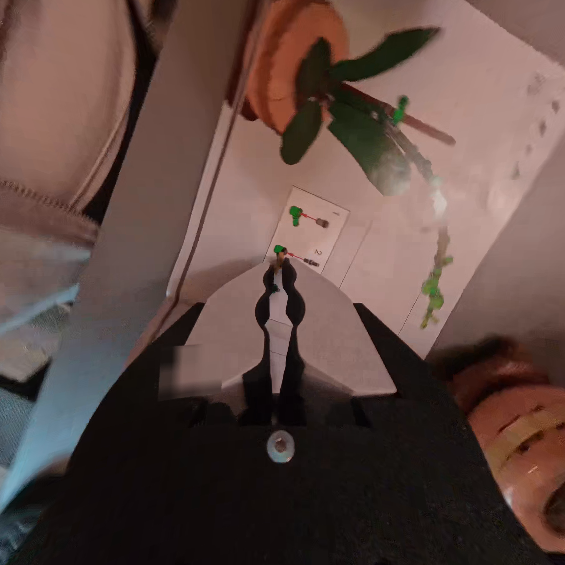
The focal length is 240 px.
- What is the Euclidean distance between the spot at (335, 61) and the spot at (459, 140)? (Unit: metres) Digits only.
= 0.080
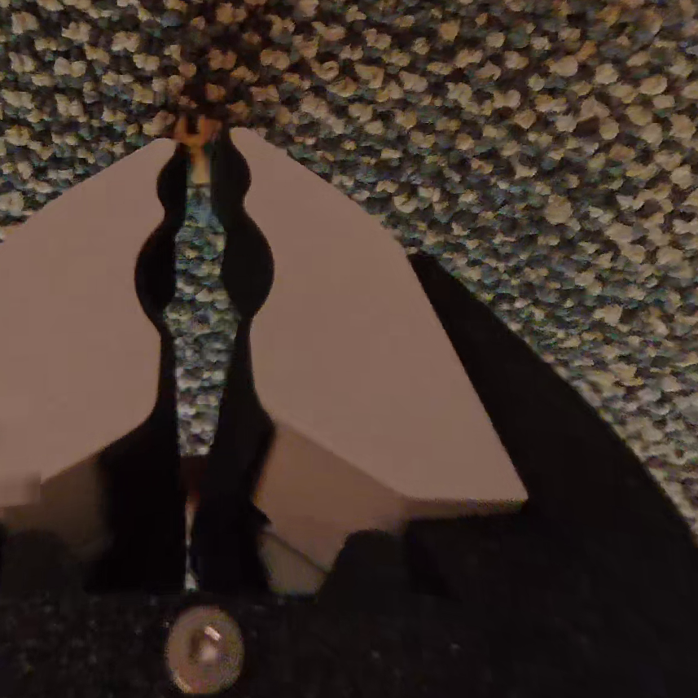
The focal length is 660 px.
- What is the Euclidean distance between the spot at (386, 450) and the spot at (268, 193)? (Unit: metres) Digits only.
= 0.048
